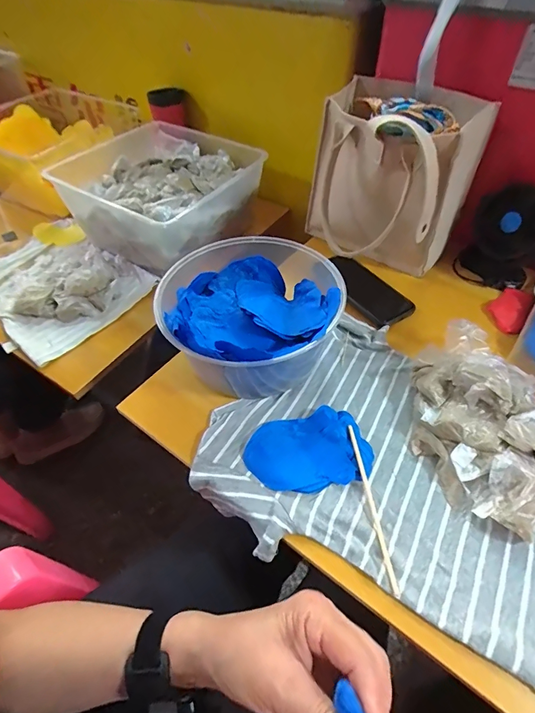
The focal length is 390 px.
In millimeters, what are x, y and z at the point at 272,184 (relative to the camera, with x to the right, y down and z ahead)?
(13, -477, 1079)

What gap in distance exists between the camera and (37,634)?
0.30 meters

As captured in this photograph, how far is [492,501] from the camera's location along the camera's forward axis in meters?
0.39

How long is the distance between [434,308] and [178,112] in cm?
73.2

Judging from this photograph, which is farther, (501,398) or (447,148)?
(447,148)

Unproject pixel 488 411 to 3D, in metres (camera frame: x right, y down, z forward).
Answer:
(0.246, 0.062, 0.436)

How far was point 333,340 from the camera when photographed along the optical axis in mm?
547

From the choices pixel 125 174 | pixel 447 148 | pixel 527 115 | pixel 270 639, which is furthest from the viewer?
pixel 125 174

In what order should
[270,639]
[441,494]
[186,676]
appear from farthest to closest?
1. [441,494]
2. [186,676]
3. [270,639]

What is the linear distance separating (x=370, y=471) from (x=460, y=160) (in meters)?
0.42

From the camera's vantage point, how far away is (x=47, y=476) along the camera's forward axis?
1.01 m

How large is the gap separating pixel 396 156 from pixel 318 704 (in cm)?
55.9

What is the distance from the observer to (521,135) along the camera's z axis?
567 millimetres

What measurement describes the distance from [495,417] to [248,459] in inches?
10.86

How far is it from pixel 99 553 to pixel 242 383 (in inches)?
27.74

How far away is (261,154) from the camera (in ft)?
2.46

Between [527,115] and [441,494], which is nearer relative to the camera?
[441,494]

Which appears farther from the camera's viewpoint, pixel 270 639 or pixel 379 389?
pixel 379 389

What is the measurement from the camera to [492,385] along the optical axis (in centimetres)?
42.3

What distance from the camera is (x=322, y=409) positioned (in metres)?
0.46

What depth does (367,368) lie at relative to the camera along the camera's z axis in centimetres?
52.0

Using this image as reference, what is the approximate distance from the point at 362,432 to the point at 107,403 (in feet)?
2.59

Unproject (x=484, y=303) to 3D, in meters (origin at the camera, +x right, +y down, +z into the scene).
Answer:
(0.336, -0.083, 0.603)
